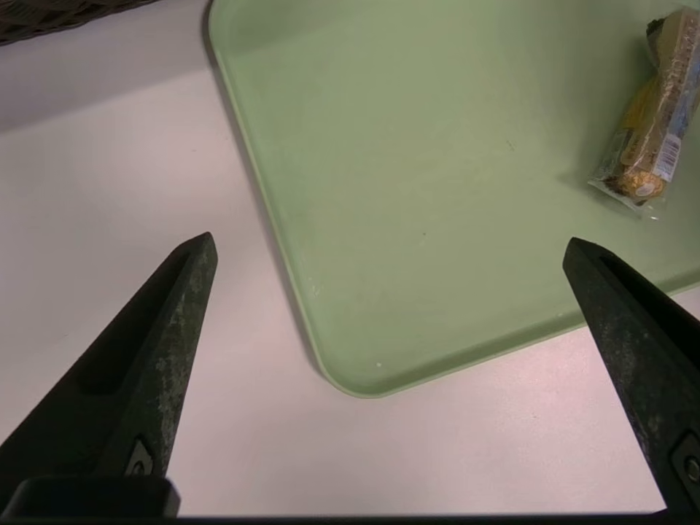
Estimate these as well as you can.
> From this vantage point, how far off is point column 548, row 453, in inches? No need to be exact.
I'd estimate 12 in.
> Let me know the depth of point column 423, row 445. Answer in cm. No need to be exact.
It's roughly 30 cm from the lens.
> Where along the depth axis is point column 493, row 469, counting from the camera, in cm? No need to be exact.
Point column 493, row 469 sits about 30 cm away.
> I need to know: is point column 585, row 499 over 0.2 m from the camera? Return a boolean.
True
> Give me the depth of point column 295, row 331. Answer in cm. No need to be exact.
Approximately 30 cm.
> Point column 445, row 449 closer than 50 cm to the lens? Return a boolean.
True
